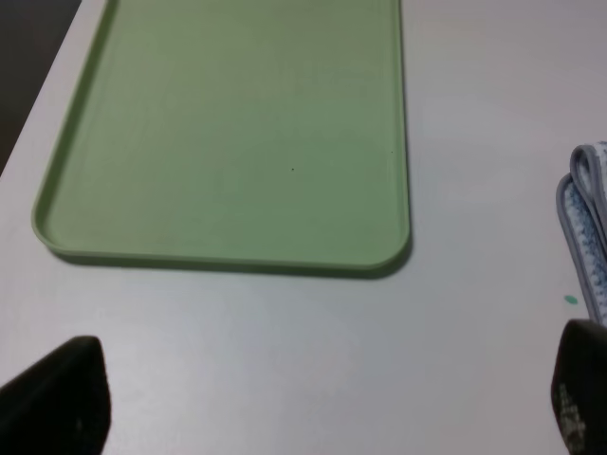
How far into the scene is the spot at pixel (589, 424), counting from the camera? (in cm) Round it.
10 cm
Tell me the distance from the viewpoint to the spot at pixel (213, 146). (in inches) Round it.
18 in
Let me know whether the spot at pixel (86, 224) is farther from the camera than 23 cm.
yes
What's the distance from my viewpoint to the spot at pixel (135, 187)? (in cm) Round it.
43 cm
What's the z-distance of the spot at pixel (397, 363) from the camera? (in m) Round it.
0.37 m
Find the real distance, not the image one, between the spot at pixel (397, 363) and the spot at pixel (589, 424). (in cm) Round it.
28 cm
